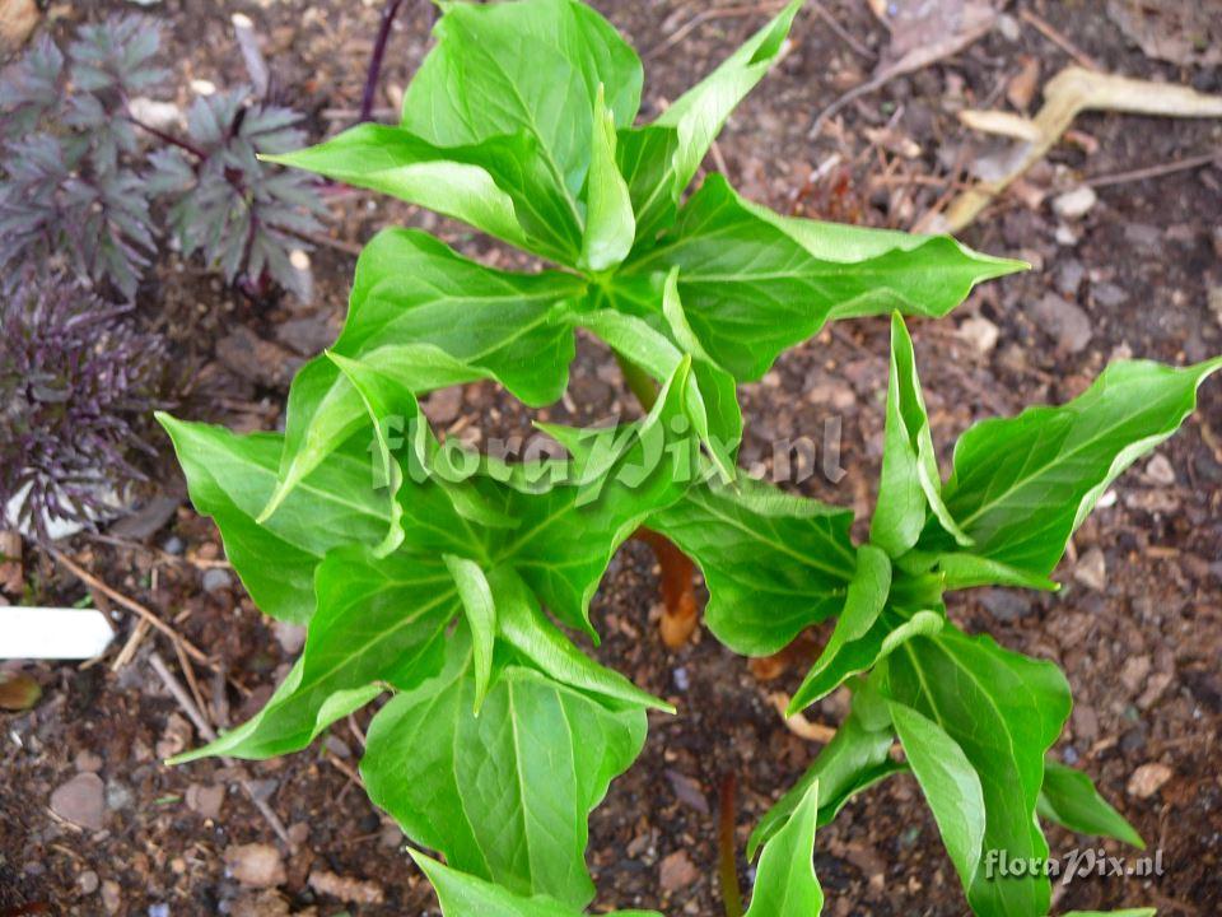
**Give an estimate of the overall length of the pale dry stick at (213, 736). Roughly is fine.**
About 66 mm

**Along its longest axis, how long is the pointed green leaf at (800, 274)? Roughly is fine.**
About 86 mm

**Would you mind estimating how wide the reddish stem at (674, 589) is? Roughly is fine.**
About 9 mm

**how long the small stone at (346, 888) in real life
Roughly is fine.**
About 20 mm

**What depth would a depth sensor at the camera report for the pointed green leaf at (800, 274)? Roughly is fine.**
About 391 mm

